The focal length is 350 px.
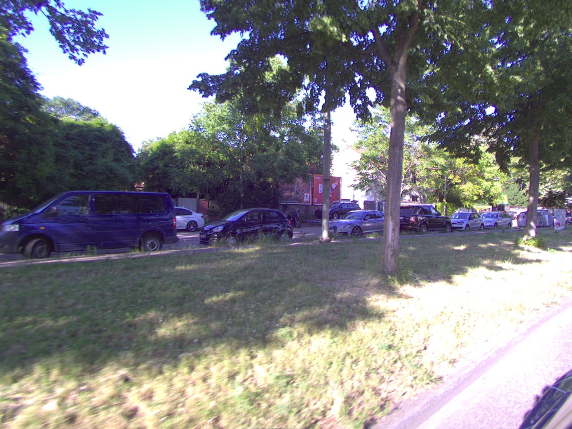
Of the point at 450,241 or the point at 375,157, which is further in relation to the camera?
the point at 375,157

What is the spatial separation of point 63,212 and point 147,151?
18237 millimetres

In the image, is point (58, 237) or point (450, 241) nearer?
point (58, 237)

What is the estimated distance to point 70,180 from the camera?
20541mm

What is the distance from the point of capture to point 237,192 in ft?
89.8

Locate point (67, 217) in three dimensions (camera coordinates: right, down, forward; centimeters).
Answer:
(-599, 9, 955)

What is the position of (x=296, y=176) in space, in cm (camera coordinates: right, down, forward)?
(76, -283, 2726)

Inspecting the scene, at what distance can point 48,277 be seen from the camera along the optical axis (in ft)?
18.7

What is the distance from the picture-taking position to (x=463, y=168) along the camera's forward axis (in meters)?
51.8

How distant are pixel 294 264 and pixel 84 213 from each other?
251 inches

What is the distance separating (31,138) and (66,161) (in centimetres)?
234

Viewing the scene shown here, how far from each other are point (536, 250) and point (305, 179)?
15.9 meters

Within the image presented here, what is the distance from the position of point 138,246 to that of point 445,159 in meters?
44.7

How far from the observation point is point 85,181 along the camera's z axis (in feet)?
66.7

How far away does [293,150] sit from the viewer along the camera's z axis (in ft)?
81.8

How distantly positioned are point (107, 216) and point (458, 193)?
160 feet

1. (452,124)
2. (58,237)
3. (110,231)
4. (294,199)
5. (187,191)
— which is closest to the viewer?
(58,237)

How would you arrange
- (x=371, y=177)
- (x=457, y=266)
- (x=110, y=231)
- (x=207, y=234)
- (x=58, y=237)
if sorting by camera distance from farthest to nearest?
1. (x=371, y=177)
2. (x=207, y=234)
3. (x=110, y=231)
4. (x=58, y=237)
5. (x=457, y=266)

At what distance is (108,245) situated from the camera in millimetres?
10204

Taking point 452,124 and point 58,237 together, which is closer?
point 58,237

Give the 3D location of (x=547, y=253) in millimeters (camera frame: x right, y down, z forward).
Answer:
(7775, 1120, 10797)

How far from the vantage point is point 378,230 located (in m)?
17.6

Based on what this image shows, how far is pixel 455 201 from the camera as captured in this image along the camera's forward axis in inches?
1955
